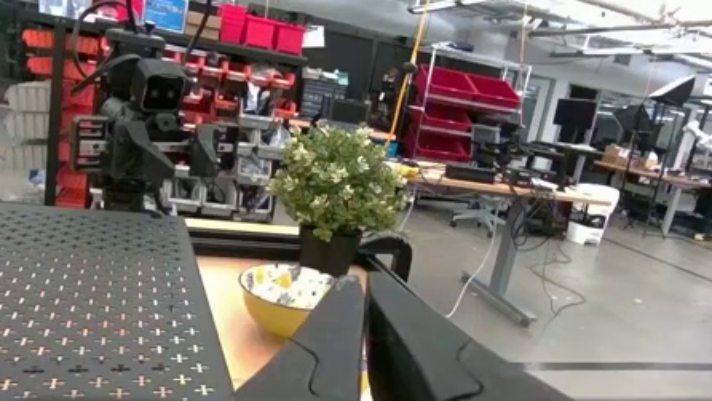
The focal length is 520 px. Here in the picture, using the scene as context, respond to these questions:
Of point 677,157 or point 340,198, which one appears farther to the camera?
point 677,157

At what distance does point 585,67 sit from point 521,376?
6152 millimetres

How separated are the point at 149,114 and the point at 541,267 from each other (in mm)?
3730

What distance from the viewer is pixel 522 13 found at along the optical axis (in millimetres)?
5369

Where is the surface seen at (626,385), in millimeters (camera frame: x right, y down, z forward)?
(1194, 824, 2375)

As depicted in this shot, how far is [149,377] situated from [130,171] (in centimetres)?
36.0

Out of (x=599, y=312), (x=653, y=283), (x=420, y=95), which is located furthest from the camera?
(x=420, y=95)

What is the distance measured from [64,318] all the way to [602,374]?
2.657 m

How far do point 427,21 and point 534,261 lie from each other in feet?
8.491

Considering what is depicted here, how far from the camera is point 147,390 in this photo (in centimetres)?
19.3

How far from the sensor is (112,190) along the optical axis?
0.644m

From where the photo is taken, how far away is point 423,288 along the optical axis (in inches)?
121.32

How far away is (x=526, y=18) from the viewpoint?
17.386 ft

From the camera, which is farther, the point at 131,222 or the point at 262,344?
the point at 262,344

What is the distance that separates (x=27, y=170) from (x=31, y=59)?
1.948ft

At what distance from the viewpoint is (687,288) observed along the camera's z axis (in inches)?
157.91

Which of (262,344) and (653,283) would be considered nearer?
(262,344)

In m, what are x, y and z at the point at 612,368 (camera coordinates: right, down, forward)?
(1.198, 0.791, 2.514)

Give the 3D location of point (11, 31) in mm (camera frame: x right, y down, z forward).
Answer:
(-3135, -1546, 4356)

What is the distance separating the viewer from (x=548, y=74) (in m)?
5.493

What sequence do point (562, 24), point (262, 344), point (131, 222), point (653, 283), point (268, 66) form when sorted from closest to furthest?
point (131, 222)
point (262, 344)
point (268, 66)
point (653, 283)
point (562, 24)

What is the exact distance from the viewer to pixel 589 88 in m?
5.636

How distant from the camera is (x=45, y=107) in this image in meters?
2.471
